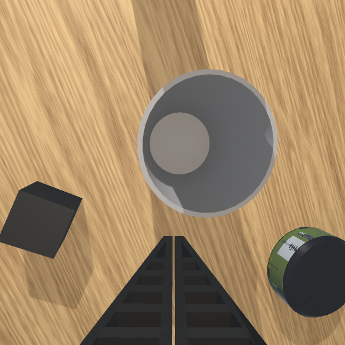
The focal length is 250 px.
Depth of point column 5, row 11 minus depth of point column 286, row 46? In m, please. -0.049 metres
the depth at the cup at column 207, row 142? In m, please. 0.236 metres
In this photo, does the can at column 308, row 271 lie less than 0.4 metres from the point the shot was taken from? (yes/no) Yes
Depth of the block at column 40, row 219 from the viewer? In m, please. 0.181 metres
